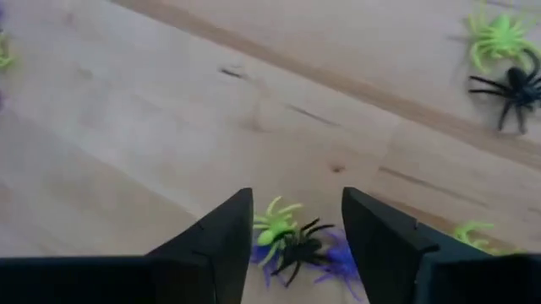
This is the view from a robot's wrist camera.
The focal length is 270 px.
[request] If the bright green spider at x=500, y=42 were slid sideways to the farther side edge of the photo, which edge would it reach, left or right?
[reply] left
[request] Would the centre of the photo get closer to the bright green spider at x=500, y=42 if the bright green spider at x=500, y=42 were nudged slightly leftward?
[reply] yes
